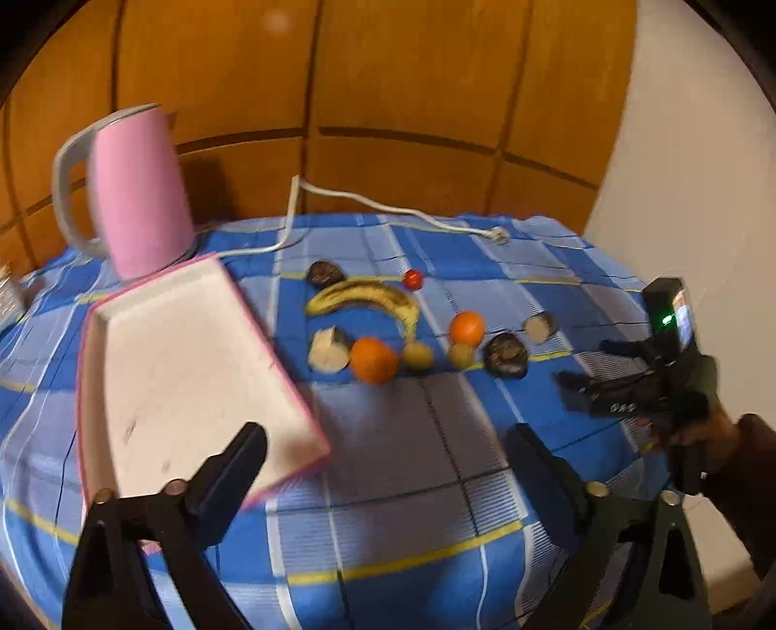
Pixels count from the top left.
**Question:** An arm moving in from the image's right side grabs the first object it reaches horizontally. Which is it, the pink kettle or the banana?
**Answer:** the banana

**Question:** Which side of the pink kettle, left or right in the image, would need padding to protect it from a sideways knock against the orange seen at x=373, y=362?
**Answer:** right

